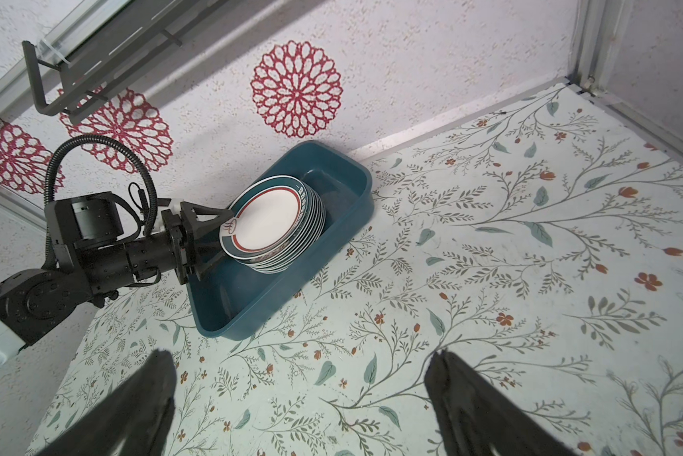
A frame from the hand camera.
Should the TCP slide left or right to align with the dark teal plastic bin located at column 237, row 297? Easy: left.
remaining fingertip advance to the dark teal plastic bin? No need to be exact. Estimated 319 millimetres.
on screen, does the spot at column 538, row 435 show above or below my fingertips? In the shot, the spot at column 538, row 435 is below the fingertips.
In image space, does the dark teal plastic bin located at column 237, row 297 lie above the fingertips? Yes.
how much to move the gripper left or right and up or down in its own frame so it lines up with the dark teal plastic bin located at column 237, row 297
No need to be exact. Shift 126 millimetres to the left and 262 millimetres down.
